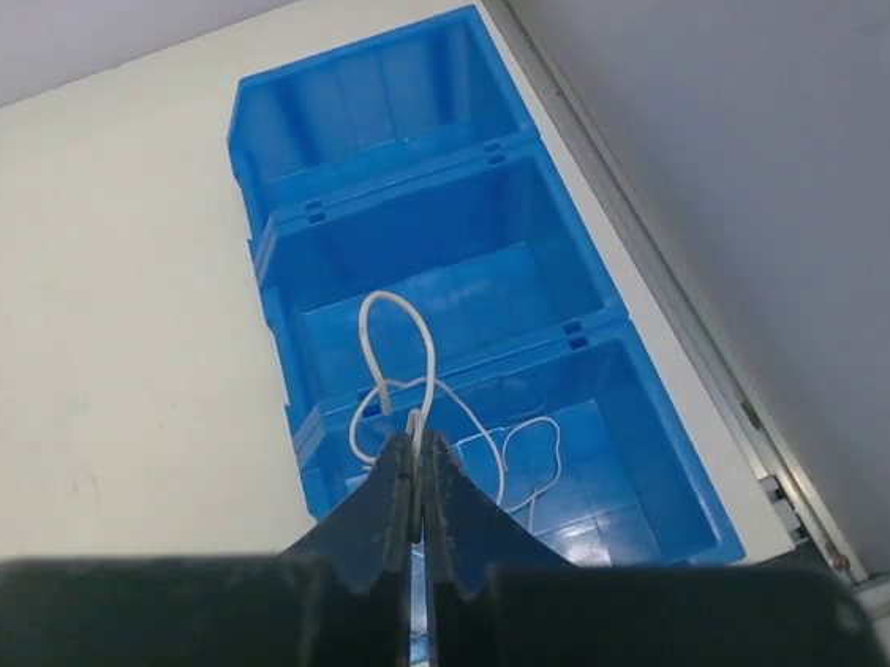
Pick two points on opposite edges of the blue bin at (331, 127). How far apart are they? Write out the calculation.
Physical size ≈ 24.3 cm
Edges: (232, 166), (502, 66)
Apparent size = √((502 - 232)² + (166 - 66)²) = 288 px
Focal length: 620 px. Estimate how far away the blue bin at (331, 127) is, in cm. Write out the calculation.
Depth = focal length · physical size / apparent size = 620 · 24.3 / 288 = 52.3 cm
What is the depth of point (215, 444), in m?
0.50
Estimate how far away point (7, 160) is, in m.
0.65
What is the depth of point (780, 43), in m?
0.35
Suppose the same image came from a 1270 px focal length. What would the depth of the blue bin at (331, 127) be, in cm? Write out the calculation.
Depth = focal length · physical size / apparent size = 1270 · 24.3 / 288 = 107.2 cm
